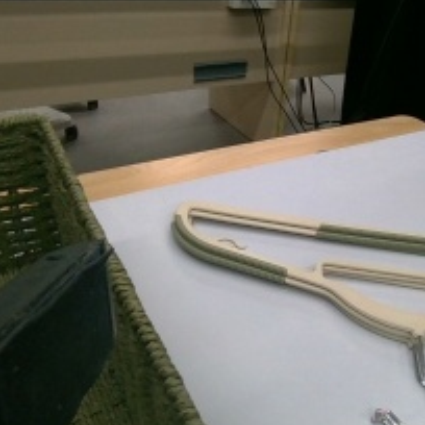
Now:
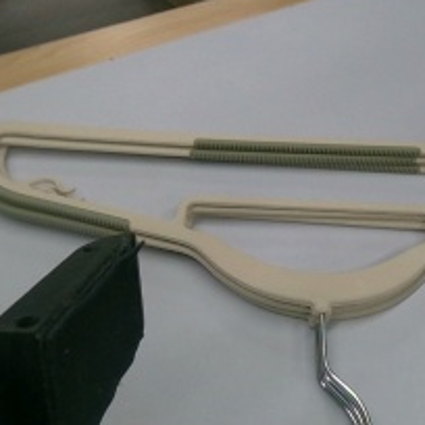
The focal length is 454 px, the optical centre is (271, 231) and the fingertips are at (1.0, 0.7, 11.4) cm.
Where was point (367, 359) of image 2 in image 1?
out of view
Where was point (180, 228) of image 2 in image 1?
[319, 277]
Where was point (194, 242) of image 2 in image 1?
[331, 287]
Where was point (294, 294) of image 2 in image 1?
[401, 322]
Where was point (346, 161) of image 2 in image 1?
[424, 248]
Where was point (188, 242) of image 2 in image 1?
[327, 286]
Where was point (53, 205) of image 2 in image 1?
[235, 254]
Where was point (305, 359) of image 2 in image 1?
[407, 366]
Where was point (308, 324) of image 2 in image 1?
[407, 346]
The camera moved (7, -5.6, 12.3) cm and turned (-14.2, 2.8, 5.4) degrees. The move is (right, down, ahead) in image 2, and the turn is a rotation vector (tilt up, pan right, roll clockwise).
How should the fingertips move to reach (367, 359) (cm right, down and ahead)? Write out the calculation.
Match in image 1: out of view, so can't triangulate
Estimated depth ≈ 21.7 cm
Right of the camera = (x - centre x) × depth / focal length = (367 - 271) × 21.7 / 454 = 4.6 cm
Down from the camera = (y - centre y) × depth / focal length = (359 - 231) × 21.7 / 454 = 6.1 cm
Offset = (right, down, depth) - fingertips = (4.6, 6.1, 21.7) - (1.0, 0.7, 11.4) = (3.6, 5.4, 10.3) cm
Would the fingertips close on that exact spot? no
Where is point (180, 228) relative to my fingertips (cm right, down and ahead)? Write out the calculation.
Match in image 1: (319, 277)
Lens distortion: small
With the camera's turn undone = (319, 277) rotated by (14.2, -2.8, -5.4) degrees = (296, 160)
Parallax in x = 296 - 180 = 116 px
Pixels from centre = 296 - 271 = 25 px
Depth = (focal length × move right - pixels from centre × move ahead) / parallax = (454 × 7 - 25 × 12.3) / 116 = (3178 - 307.5) / 116 = 2870.5 / 116 = 24.7 cm
Right of the camera = (x - centre x) × depth / focal length = (180 - 271) × 24.7 / 454 = -5.0 cm
Down from the camera = (y - centre y) × depth / focal length = (228 - 231) × 24.7 / 454 = -0.2 cm
Offset = (right, down, depth) - fingertips = (-5.0, -0.2, 24.7) - (1.0, 0.7, 11.4) = (-6.0, -0.9, 13.3) cm
Would the fingertips close on that exact spot? no
